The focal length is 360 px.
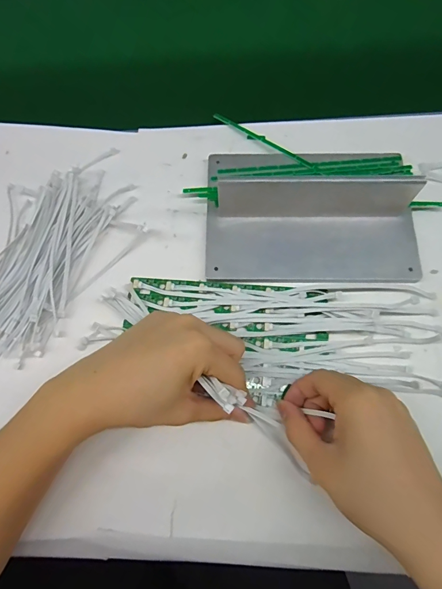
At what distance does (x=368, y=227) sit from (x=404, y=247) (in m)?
0.038

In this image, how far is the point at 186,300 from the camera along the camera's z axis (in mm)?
338

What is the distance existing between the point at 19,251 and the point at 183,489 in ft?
0.875

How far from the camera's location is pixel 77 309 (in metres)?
0.342

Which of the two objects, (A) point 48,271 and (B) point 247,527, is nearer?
(B) point 247,527

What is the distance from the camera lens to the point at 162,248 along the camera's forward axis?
1.178 feet

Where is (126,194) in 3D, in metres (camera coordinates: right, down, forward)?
(-0.099, -0.104, 0.377)

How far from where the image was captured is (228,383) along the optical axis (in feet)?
0.870

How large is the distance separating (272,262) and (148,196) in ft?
0.489

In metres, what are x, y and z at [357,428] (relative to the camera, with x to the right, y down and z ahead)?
(0.086, 0.085, 0.228)

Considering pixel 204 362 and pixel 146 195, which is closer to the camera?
pixel 204 362

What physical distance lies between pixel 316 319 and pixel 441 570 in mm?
182

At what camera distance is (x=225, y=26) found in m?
0.735

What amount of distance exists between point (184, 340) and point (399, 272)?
216 millimetres

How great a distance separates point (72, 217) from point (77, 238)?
0.91 inches

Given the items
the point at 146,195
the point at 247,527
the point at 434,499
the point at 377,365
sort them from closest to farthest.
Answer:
the point at 434,499 < the point at 247,527 < the point at 377,365 < the point at 146,195

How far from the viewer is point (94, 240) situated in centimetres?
35.9

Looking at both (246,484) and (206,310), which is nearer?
(246,484)

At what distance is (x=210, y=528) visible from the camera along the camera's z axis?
11.30 inches

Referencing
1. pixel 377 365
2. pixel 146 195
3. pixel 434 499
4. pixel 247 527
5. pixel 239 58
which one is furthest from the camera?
pixel 239 58

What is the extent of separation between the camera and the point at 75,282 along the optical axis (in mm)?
348

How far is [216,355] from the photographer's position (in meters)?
0.254

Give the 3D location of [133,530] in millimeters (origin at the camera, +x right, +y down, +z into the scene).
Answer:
(-69, 186, 285)
